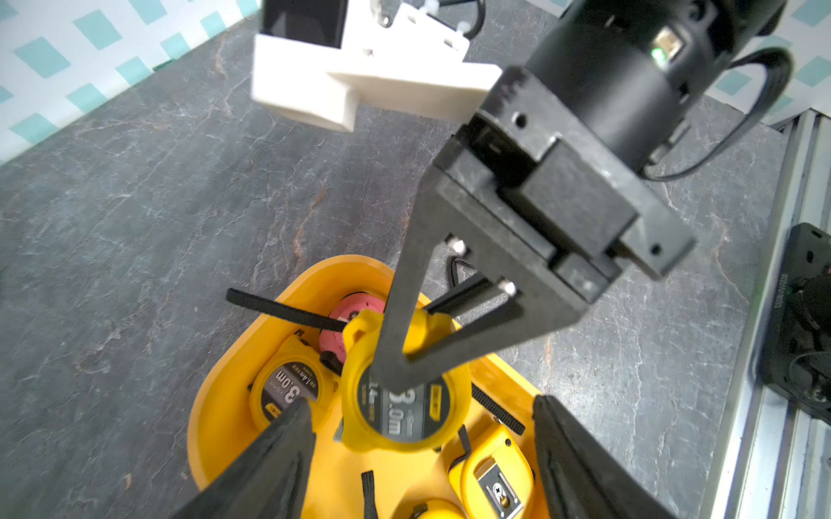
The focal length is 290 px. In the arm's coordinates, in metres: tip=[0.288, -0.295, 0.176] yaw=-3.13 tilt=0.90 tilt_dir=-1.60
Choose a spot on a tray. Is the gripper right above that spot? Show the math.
Tray: at (211, 427)
Spot straight below the gripper: (416, 410)
Offset right in the picture ≈ -0.125 m
Offset up in the picture ≈ -0.012 m
Picture right, in the arm's axes = (cos(yaw), sin(yaw)) = (cos(-3.13), sin(-3.13)) = (-1.000, -0.012)
Picture up, in the arm's axes = (-sin(yaw), cos(yaw)) = (0.012, -1.000)
Move = offset right * picture right + offset up * picture up = -0.125 * (-1.000, -0.012) + (-0.012) * (0.012, -1.000) = (0.125, 0.013) m
Target = tip + move = (0.288, -0.295) + (0.125, 0.013) = (0.413, -0.282) m
Distance to move = sqrt(0.125^2 + 0.013^2) = 0.126 m
Lined up (within 0.02 m)? 0.126 >= 0.02, so no
